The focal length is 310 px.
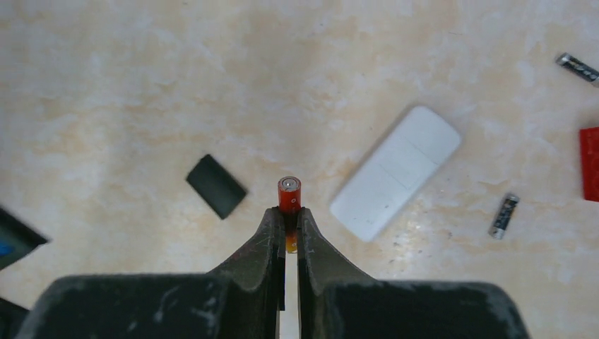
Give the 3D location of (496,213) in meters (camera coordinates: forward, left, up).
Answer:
(0.285, -0.186, -0.040)

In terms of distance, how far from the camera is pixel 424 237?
0.969 ft

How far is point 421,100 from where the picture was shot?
0.294m

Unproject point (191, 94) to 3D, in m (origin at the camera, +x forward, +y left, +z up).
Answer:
(0.331, 0.117, 0.084)

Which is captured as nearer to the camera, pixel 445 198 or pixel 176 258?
pixel 445 198

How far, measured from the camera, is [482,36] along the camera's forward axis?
28.5 cm

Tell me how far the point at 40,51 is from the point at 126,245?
9.95 inches

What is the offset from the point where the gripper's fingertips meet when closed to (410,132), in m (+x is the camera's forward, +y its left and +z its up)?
(0.131, -0.106, 0.056)

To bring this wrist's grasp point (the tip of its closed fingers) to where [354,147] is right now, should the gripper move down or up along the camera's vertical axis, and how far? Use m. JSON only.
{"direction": "up", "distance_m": 0.044}

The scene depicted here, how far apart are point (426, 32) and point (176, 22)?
26.2cm

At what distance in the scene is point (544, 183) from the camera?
278 millimetres

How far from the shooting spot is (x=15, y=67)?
1.199 ft

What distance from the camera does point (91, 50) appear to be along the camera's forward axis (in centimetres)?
34.9

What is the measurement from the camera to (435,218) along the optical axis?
0.294 meters

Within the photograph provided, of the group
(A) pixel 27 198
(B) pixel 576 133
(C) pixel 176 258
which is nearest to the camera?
(B) pixel 576 133

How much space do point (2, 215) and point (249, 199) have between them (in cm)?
20.1

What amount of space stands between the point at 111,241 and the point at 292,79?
27.6 centimetres

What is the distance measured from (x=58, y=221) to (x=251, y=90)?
0.916 feet

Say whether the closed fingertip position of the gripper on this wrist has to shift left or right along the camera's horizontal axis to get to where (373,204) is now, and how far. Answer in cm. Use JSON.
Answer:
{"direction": "right", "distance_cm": 7.3}

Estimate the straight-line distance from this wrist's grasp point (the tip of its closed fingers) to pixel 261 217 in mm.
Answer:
177

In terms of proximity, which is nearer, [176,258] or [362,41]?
[362,41]

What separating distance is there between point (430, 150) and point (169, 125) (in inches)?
10.63

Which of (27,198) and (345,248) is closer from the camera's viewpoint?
(345,248)

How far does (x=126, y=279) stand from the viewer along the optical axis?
3.3 cm

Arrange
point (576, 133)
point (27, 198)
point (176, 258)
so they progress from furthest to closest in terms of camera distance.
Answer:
point (27, 198) > point (176, 258) > point (576, 133)

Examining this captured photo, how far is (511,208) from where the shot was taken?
0.903ft

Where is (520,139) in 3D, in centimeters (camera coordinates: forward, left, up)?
(28.1, -20.6, 3.0)
